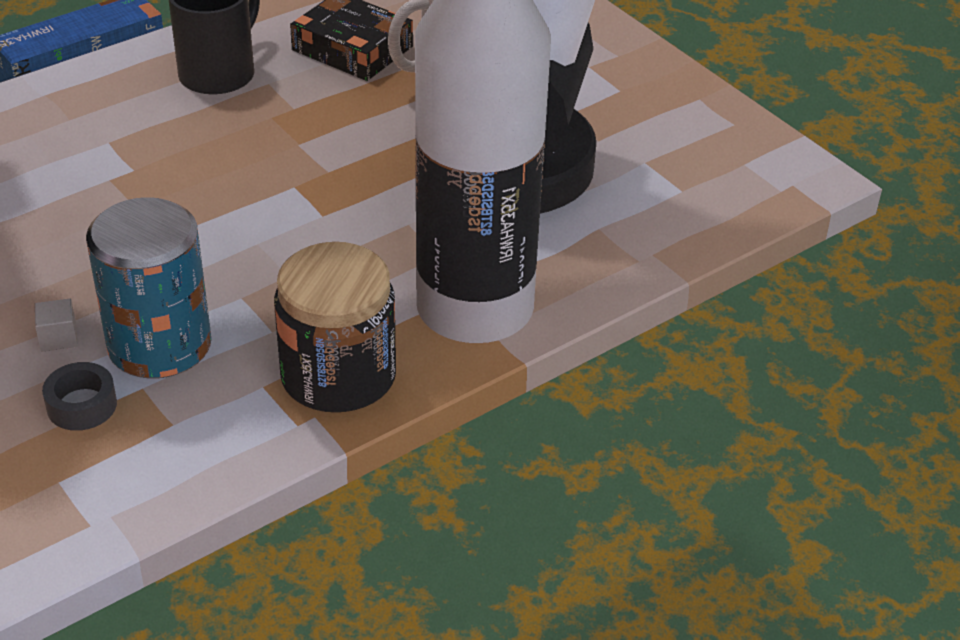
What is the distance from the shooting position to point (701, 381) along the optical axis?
7.716ft

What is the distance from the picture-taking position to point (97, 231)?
1045 mm

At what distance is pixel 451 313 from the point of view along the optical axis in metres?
1.119

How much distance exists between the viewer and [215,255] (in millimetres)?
1199

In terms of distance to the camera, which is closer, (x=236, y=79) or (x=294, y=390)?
(x=294, y=390)

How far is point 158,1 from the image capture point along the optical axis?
3.107 metres

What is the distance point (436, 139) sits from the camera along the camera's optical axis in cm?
102.5

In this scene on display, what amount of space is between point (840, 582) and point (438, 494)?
557mm

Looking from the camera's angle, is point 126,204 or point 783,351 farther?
point 783,351

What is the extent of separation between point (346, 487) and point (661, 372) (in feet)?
1.707

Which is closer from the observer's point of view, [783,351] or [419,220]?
[419,220]

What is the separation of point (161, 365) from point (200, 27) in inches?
14.08

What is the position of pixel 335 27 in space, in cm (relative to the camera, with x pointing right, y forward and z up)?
(-12.8, 138.7, 26.0)

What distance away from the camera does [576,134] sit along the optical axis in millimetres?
1267

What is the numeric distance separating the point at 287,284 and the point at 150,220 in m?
0.107

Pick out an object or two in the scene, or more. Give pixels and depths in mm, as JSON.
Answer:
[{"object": "can", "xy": [150, 286], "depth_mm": 1037}, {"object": "box", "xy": [348, 36], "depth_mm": 1377}]

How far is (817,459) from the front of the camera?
7.350ft

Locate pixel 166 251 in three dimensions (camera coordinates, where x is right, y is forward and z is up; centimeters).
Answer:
(-20.7, 103.2, 4.5)
